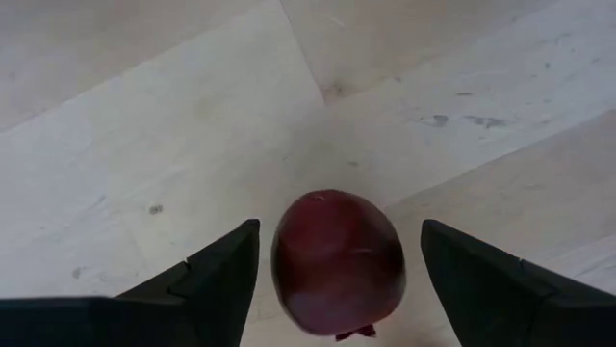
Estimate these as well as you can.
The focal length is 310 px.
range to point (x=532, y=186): 4.8 inches
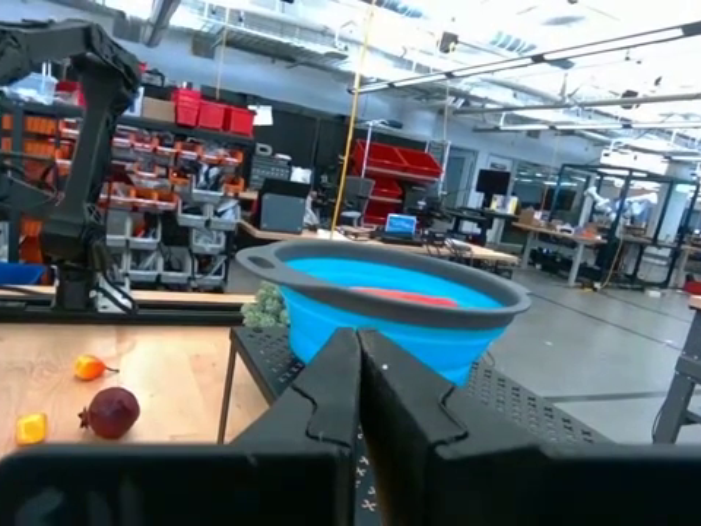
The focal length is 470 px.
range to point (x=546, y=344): 165.4 inches
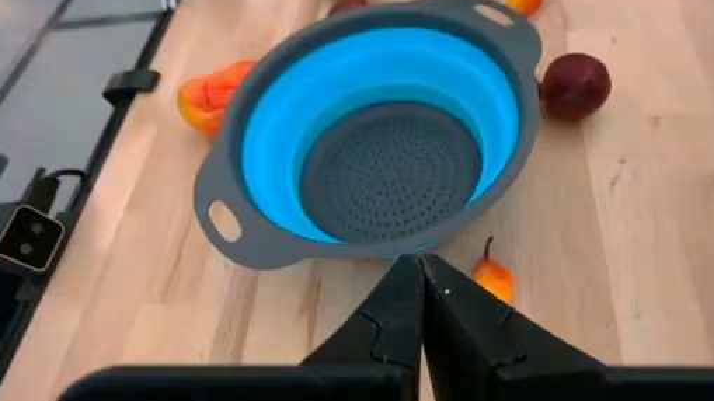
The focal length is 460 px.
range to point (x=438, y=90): 13.4 inches
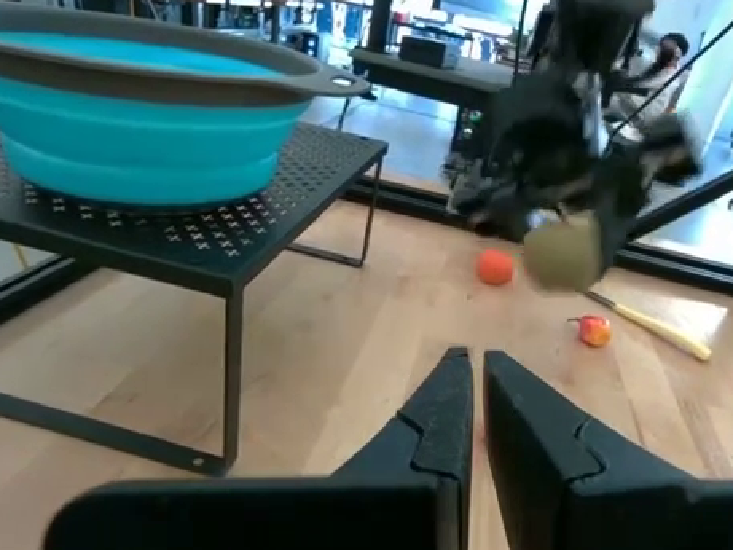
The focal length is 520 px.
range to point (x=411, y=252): 24.5 inches
